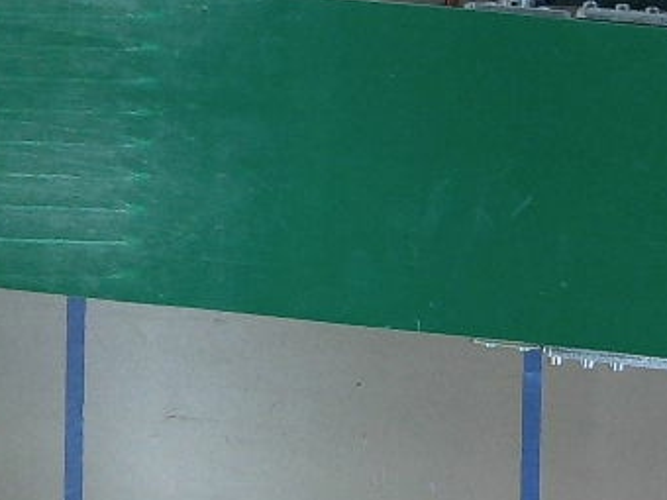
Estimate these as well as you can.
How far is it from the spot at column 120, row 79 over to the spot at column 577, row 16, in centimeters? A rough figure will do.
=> 21 centimeters.
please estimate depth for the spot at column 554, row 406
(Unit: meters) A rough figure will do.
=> 0.48 meters.
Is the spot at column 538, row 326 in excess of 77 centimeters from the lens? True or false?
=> False.
